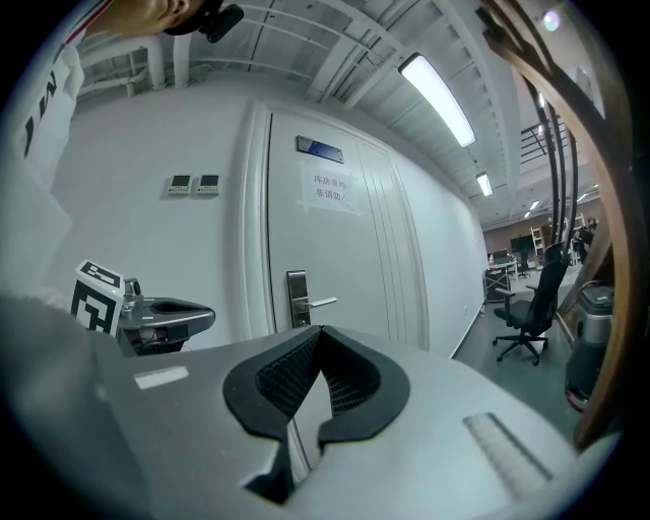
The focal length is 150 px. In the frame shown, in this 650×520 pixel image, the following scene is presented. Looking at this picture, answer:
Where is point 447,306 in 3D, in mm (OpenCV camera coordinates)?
(1090, 447, 1124)

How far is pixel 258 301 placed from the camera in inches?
18.25

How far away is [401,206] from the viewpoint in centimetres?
95.9

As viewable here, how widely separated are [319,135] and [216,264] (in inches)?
32.50

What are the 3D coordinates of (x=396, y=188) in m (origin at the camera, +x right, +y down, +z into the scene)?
(0.505, -0.481, 0.979)

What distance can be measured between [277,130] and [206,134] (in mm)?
331

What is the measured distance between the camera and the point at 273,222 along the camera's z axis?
539 mm

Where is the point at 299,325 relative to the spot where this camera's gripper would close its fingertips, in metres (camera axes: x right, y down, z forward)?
(-0.084, 0.189, 0.399)

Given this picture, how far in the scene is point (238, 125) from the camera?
519 mm

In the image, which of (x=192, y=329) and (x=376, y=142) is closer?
(x=192, y=329)

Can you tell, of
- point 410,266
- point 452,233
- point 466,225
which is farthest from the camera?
point 466,225

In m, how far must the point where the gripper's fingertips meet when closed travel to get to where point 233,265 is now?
0.451

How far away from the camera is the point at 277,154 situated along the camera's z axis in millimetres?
591

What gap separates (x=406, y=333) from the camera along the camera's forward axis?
30.87 inches

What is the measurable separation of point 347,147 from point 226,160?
0.685 metres

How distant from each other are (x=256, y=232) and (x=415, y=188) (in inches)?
52.49

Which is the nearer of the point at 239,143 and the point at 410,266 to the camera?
the point at 239,143

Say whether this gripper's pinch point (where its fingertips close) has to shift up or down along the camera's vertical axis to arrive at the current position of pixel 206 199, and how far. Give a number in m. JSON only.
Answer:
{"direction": "up", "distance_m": 0.250}

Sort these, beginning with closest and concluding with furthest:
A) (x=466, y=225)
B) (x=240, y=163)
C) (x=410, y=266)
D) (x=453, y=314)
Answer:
(x=240, y=163) < (x=410, y=266) < (x=453, y=314) < (x=466, y=225)

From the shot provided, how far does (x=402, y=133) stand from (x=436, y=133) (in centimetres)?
43.0

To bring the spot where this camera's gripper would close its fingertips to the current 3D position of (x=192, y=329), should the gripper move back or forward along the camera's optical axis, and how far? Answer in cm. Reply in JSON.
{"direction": "forward", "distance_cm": 4.4}

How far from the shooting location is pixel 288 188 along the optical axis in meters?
0.590

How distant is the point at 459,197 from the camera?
2118 millimetres

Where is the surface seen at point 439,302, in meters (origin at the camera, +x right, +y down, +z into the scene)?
(0.921, 0.371, 1.048)

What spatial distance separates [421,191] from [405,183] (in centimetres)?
27.9

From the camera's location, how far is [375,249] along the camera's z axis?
759 mm

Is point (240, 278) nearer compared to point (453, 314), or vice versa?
point (240, 278)
